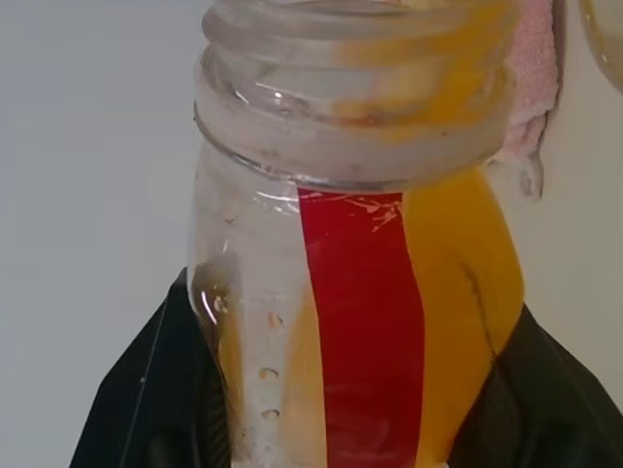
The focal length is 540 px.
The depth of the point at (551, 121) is 0.37 m.
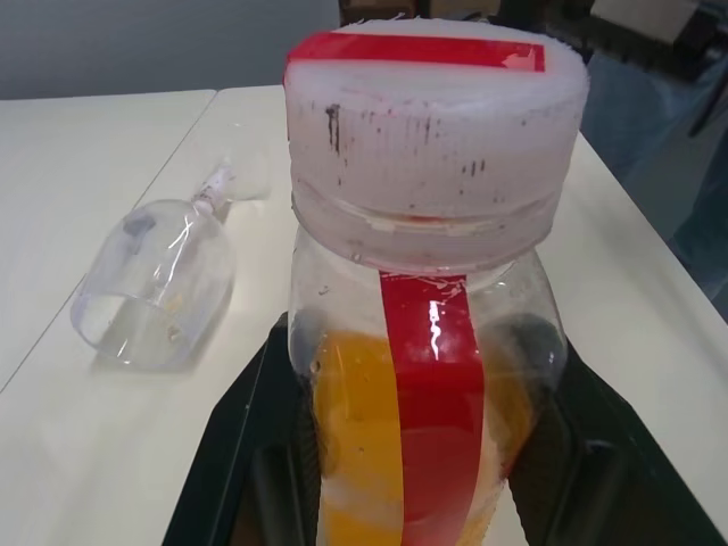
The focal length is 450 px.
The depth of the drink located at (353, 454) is 0.07 m.
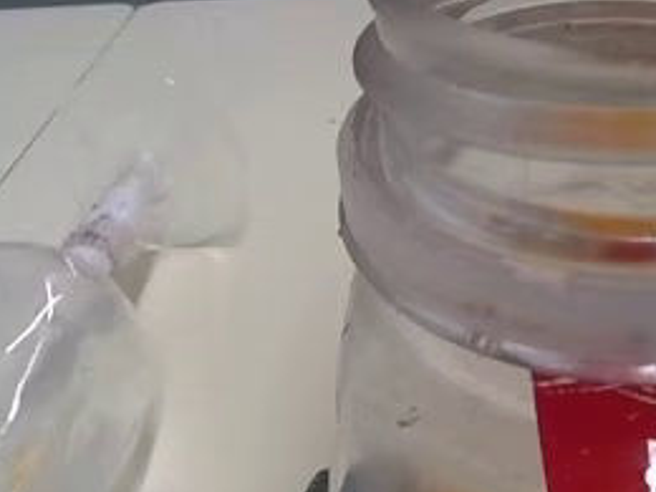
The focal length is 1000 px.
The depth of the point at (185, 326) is 0.33 m.
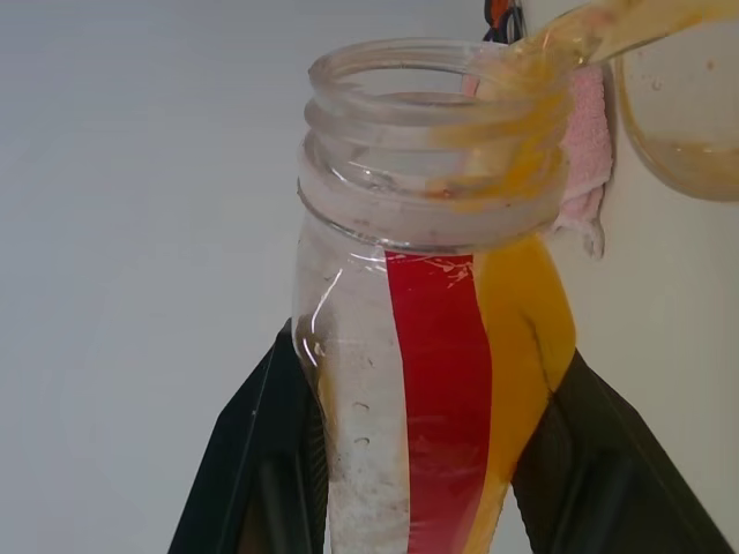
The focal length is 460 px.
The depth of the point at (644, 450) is 0.06 m.
